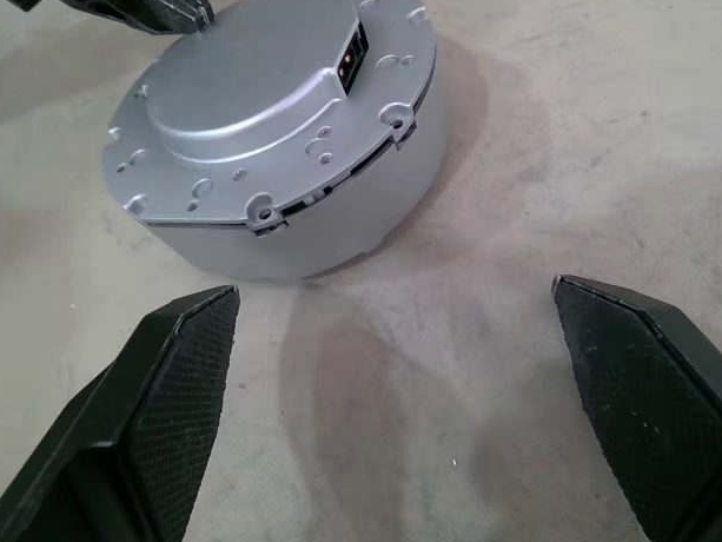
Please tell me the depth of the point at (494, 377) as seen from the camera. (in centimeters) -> About 10.0 cm
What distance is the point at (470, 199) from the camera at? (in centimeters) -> About 12.4 cm
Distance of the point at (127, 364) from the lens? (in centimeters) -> About 6.4 cm
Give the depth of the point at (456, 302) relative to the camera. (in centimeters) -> About 11.1 cm
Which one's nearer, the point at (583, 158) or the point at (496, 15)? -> The point at (583, 158)
